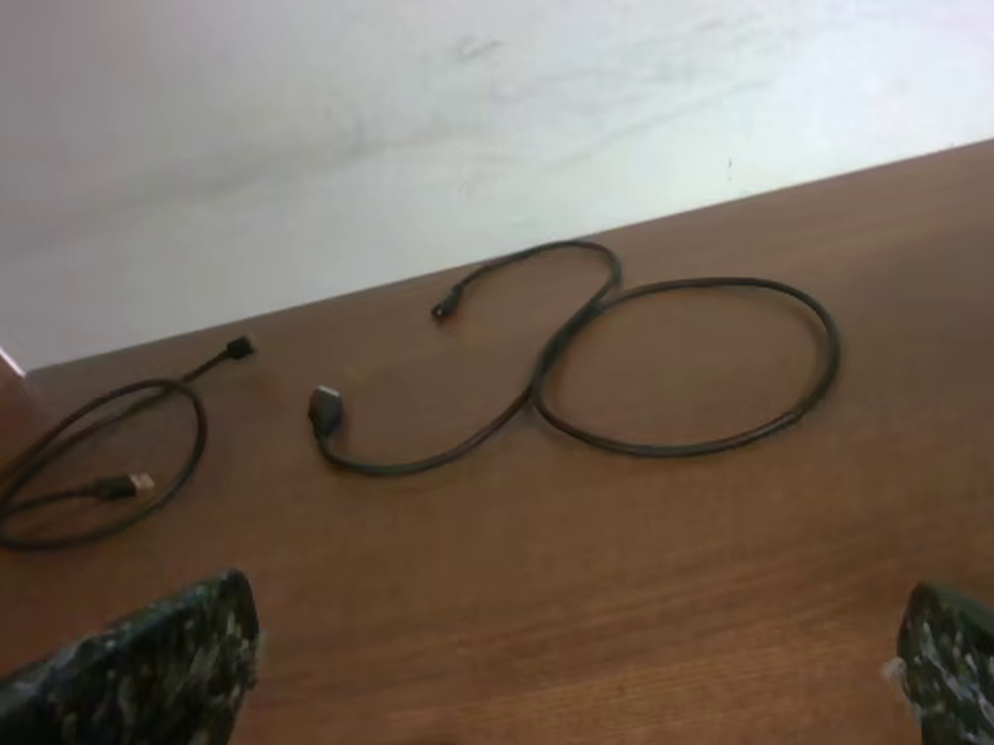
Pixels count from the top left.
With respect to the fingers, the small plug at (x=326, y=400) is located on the left.
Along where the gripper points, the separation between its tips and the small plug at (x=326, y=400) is 322 millimetres.
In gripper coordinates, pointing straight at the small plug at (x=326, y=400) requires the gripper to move down.
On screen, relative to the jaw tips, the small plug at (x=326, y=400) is higher.
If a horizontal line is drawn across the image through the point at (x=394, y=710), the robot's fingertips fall above it.
